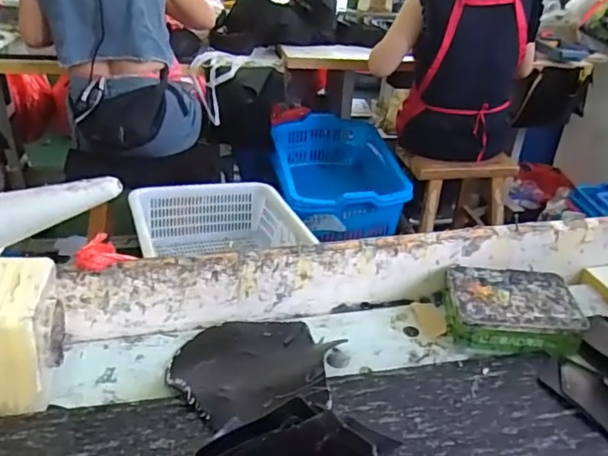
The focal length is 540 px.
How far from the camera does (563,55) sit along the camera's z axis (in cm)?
212.5

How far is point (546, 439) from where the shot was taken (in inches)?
19.93

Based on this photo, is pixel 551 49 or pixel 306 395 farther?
pixel 551 49

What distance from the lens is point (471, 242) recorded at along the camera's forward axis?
696 millimetres

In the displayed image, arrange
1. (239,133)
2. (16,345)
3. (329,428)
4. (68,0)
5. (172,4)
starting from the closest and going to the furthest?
1. (329,428)
2. (16,345)
3. (68,0)
4. (172,4)
5. (239,133)

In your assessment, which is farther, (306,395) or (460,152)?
(460,152)

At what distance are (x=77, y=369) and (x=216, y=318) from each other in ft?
0.512

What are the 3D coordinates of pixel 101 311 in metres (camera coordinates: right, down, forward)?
(-0.223, 0.093, 0.611)

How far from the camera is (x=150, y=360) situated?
591mm

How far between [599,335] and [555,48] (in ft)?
5.908

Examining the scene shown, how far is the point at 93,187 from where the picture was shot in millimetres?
464

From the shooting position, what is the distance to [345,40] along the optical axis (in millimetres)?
2231

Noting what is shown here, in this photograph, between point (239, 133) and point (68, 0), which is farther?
point (239, 133)

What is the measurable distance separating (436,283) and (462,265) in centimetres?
4.1

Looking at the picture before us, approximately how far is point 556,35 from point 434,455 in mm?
2399

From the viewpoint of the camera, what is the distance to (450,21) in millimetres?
1592

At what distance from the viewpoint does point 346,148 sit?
2.140m

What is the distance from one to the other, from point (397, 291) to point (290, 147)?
1451 millimetres

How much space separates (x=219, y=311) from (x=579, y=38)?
7.856ft

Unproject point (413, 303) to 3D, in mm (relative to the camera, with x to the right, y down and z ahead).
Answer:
(142, 97, 694)

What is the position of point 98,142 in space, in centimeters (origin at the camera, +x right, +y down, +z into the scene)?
(-57.2, -23.8, 154.5)

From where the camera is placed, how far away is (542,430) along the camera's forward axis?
514 millimetres

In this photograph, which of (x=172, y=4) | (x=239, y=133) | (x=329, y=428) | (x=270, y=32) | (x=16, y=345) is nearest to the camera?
(x=329, y=428)
